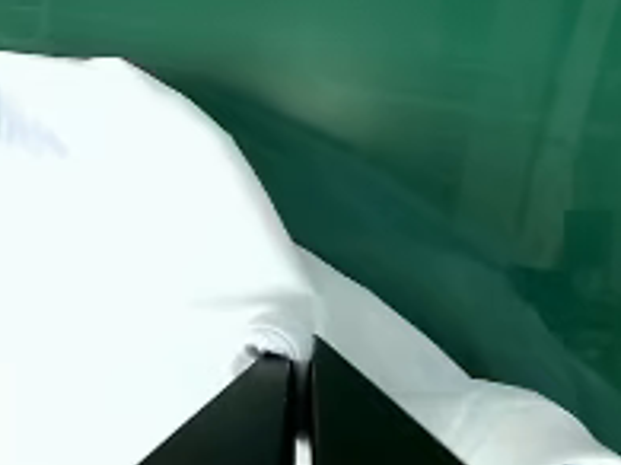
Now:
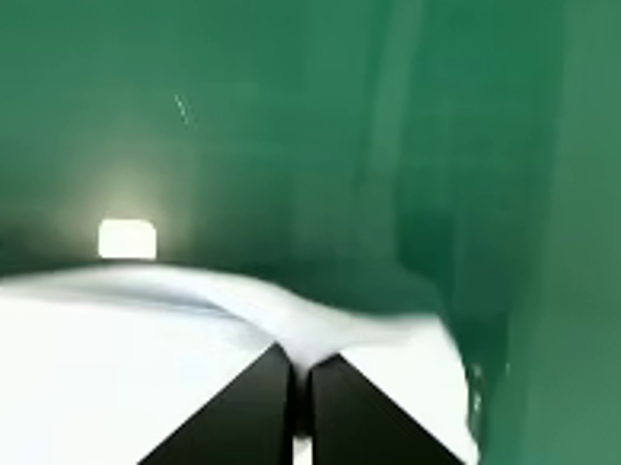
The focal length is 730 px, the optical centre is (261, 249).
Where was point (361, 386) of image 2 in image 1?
on the gripper
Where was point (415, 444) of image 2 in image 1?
on the gripper
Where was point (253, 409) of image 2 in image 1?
on the gripper
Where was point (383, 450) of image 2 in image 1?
on the gripper
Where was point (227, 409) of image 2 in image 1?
on the gripper
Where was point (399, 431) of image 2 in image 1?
on the gripper
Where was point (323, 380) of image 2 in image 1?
on the gripper
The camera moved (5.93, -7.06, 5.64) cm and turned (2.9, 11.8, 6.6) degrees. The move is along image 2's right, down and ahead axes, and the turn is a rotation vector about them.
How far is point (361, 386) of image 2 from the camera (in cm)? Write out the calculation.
In image 1: it moves with the camera, so can't triangulate
Estimated depth ≈ 13.8 cm
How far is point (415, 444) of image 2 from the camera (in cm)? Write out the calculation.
In image 1: it moves with the camera, so can't triangulate
Estimated depth ≈ 11.5 cm
